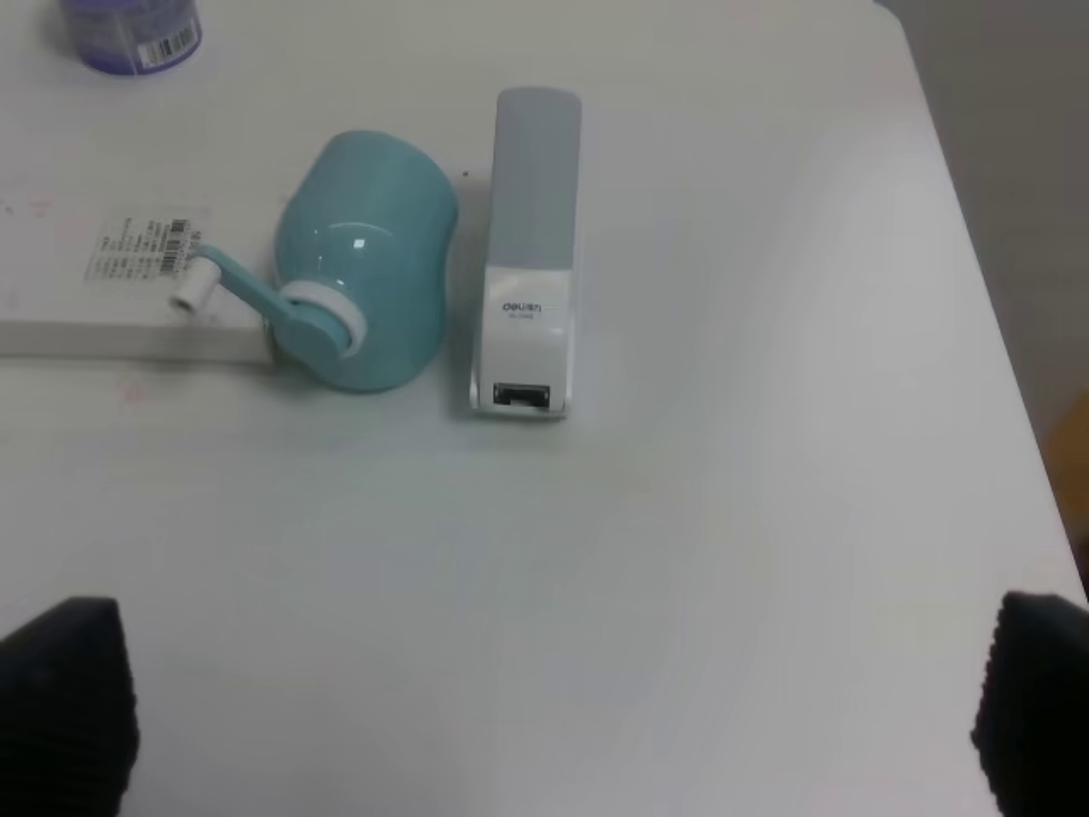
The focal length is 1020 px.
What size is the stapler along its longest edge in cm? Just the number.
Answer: 14.3
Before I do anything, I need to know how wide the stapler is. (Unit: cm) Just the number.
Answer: 3.5
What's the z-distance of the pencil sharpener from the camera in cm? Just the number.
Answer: 38.7
